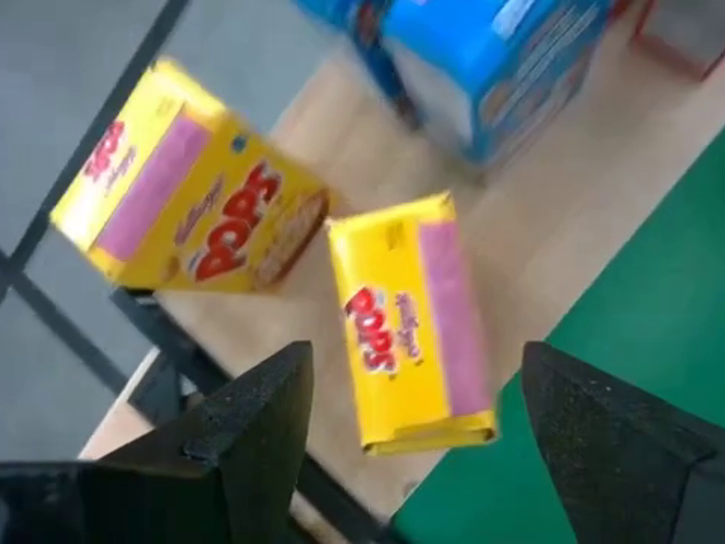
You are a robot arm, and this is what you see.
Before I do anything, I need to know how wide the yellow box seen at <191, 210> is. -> Just about 0.072 metres.
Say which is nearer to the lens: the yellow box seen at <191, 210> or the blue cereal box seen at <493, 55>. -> The blue cereal box is closer.
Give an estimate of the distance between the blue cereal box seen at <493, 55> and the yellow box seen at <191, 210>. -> Approximately 0.116 metres.
